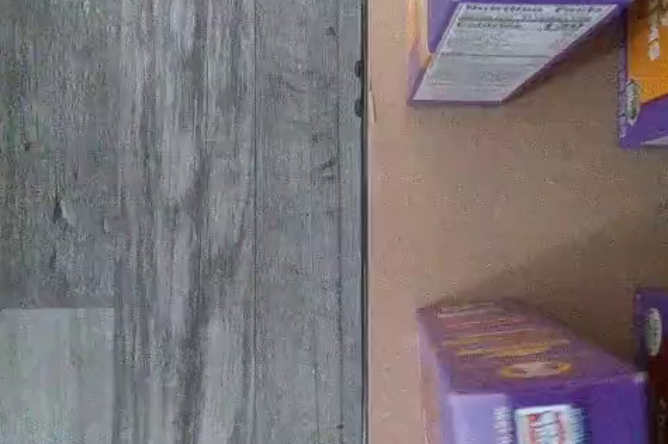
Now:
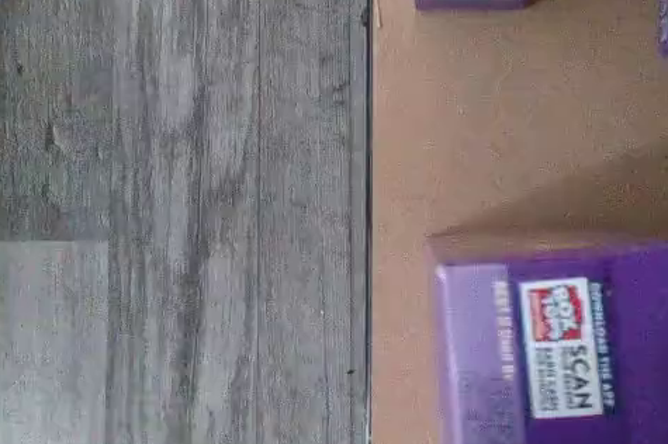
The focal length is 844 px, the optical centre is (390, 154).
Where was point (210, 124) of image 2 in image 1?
[209, 197]
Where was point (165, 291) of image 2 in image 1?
[167, 354]
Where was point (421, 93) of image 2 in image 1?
[411, 179]
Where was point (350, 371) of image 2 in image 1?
[341, 426]
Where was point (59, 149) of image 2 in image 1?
[67, 222]
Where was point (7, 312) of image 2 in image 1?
[16, 376]
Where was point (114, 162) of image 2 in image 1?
[119, 233]
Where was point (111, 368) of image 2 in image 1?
[116, 427]
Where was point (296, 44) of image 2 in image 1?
[289, 123]
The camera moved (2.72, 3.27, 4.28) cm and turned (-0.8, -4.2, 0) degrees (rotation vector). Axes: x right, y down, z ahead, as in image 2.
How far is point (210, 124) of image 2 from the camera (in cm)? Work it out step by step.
Same point in image 1: (209, 197)
Lens distortion: small
With the camera's turn undone = (209, 197) rotated by (0.8, 4.2, 0) degrees = (273, 185)
Shift in x = 273 - 210 = 63 px
Pixels from centre = 273 - 390 = -117 px
Depth = (focal length * move right - pixels from centre * move ahead) / shift = (844 * 2.72 - (-117) * 4.28) / 63 = (2295.68 - (-500.76)) / 63 = 2796.44 / 63 = 44.4 cm
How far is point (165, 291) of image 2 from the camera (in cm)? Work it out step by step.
Same point in image 1: (167, 354)
Lens distortion: small
With the camera's turn undone = (167, 354) rotated by (0.8, 4.2, 0) degrees = (233, 338)
Shift in x = 233 - 165 = 68 px
Pixels from centre = 233 - 390 = -157 px
Depth = (focal length * move right - pixels from centre * move ahead) / shift = (844 * 2.72 - (-157) * 4.28) / 68 = (2295.68 - (-671.96)) / 68 = 2967.64 / 68 = 43.6 cm
